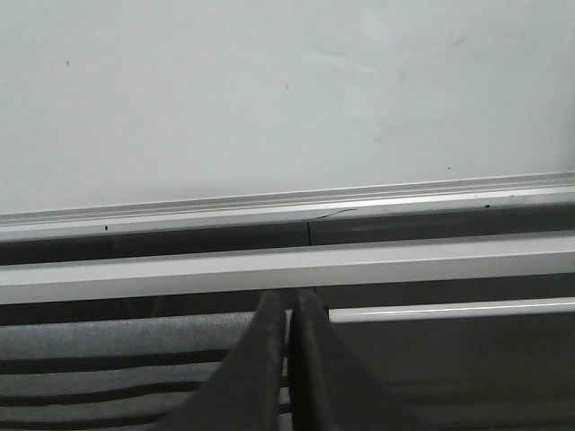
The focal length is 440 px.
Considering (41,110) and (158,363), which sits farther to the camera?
(158,363)

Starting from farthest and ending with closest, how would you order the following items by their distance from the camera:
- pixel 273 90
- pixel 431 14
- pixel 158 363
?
1. pixel 158 363
2. pixel 273 90
3. pixel 431 14

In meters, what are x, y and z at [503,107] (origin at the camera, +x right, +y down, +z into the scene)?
(0.106, -0.045, 0.220)

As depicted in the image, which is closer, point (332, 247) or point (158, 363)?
point (332, 247)

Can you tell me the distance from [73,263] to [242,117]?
0.535ft

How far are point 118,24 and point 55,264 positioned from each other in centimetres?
17.5

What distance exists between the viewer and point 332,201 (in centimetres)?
25.6

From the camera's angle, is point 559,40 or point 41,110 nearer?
point 559,40

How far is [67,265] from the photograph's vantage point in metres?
0.30

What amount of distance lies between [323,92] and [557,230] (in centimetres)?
17.1

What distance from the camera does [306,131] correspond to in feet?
0.76

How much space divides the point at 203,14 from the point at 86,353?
26.9 cm

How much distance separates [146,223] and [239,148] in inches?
3.03

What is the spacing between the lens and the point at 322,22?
199 mm

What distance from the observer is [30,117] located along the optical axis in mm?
230

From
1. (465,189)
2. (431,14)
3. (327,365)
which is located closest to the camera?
(327,365)

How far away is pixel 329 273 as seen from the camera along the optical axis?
0.29 meters

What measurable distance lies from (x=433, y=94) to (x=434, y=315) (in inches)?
6.73

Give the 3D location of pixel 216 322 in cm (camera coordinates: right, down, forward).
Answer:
(-5.2, 9.1, 32.3)

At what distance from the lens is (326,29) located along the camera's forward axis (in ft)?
0.66

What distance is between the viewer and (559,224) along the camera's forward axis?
0.878ft

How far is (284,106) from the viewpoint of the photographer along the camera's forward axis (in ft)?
0.73

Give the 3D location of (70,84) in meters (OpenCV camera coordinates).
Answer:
(-0.107, -0.055, 0.219)
